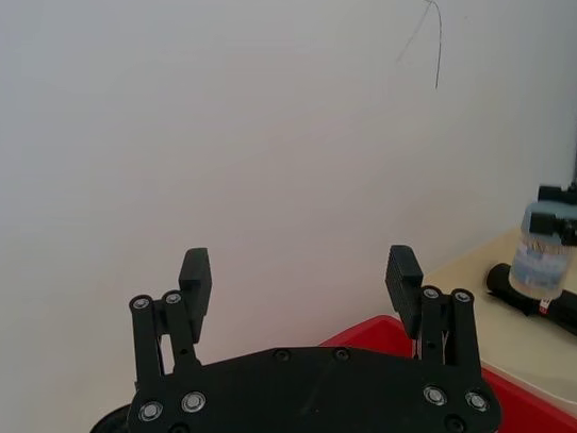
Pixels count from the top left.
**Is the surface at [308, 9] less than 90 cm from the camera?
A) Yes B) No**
A) Yes

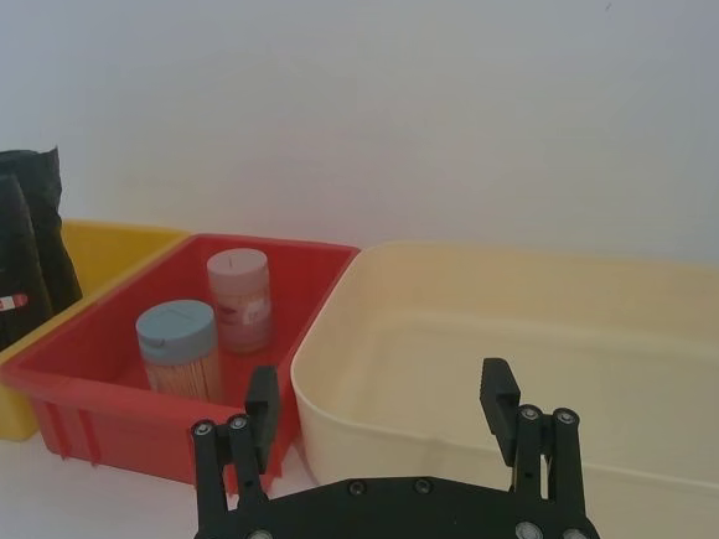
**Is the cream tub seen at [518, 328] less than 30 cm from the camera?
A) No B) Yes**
A) No

